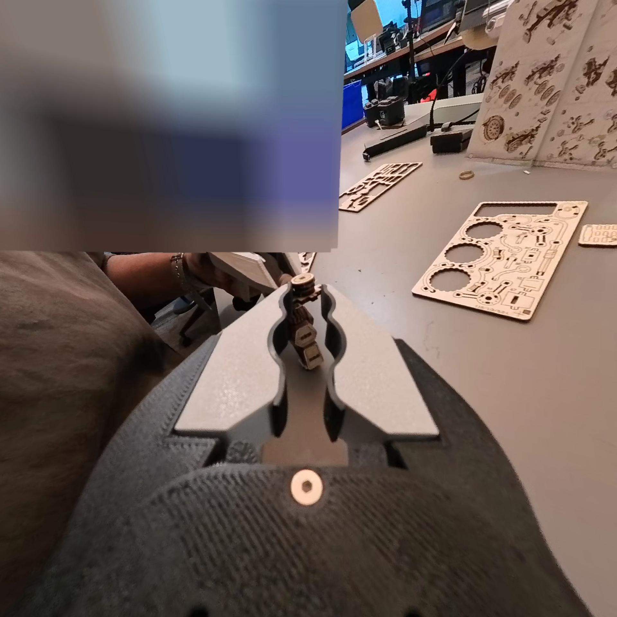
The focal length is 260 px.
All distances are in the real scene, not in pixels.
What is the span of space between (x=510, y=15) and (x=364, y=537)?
0.495 m

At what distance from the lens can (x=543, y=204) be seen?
266 millimetres

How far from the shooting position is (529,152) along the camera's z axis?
32.0 cm

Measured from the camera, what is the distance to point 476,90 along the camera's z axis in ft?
5.525

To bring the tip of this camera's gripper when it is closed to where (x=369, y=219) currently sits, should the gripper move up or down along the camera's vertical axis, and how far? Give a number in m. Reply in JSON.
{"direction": "up", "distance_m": 0.118}

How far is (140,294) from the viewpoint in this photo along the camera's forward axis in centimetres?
33.8

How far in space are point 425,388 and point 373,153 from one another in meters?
0.645

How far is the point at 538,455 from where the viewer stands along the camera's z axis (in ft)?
0.444

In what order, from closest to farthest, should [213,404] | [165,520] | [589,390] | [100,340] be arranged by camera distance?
[165,520], [213,404], [589,390], [100,340]

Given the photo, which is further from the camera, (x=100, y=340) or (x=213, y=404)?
(x=100, y=340)

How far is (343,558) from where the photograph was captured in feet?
0.136

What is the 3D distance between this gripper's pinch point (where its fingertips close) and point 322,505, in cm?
11.6

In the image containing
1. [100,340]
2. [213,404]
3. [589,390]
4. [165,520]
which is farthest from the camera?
[100,340]

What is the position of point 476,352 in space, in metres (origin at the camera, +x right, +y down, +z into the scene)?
(0.120, 0.032, 0.186)

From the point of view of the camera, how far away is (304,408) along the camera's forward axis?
20.5cm

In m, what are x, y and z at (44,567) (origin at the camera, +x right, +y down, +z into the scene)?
(-0.121, 0.118, 0.118)

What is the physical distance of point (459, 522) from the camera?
4.5 cm

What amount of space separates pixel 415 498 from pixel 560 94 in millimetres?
440

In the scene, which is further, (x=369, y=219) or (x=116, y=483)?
(x=369, y=219)

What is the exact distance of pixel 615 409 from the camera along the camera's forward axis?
5.38 inches

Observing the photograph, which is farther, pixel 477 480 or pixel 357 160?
pixel 357 160

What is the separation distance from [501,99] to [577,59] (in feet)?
0.222

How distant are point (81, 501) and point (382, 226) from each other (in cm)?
37.5

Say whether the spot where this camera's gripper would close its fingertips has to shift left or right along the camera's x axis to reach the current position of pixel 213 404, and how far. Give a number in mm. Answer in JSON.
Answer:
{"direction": "left", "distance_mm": 26}

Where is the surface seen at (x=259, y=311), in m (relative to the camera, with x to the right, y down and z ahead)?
(-0.021, 0.001, 0.108)

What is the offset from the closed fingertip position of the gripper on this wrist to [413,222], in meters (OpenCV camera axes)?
(0.137, -0.097, 0.183)

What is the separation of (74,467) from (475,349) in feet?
0.886
